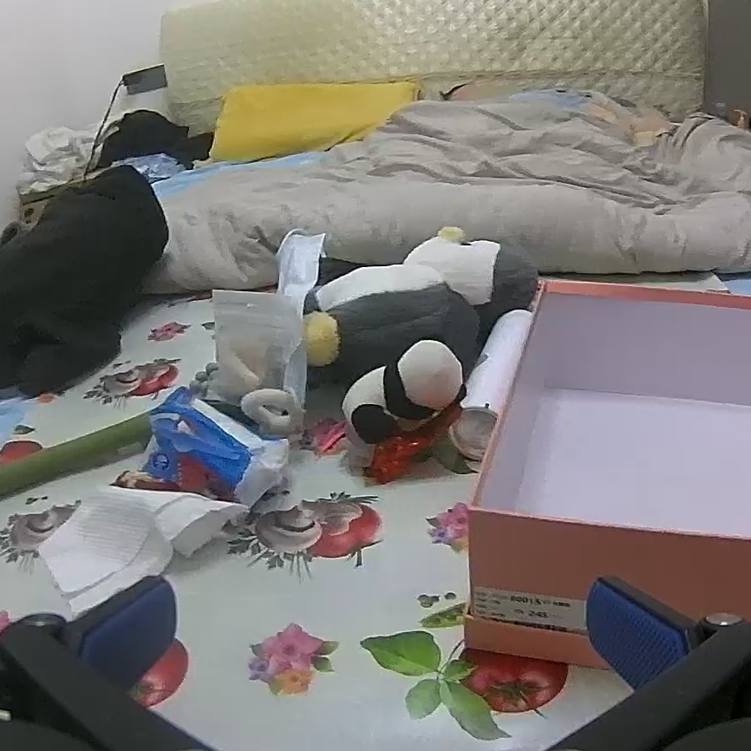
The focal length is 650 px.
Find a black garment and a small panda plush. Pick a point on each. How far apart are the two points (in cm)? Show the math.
Black garment: at (32, 312), depth ≈ 74.3 cm
Small panda plush: at (394, 398), depth ≈ 55.2 cm
Difference in the image plane ≈ 48.1 cm
Depth difference = 74.3 - 55.2 = 19.1 cm
Total distance = √(difference in the image plane² + depth difference²) = √(48.1² + 19.1²) = 51.8 cm
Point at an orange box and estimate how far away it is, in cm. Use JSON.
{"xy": [726, 453], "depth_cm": 53.3}
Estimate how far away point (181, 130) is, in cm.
192.0
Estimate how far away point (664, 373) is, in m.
0.601
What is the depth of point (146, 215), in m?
0.853
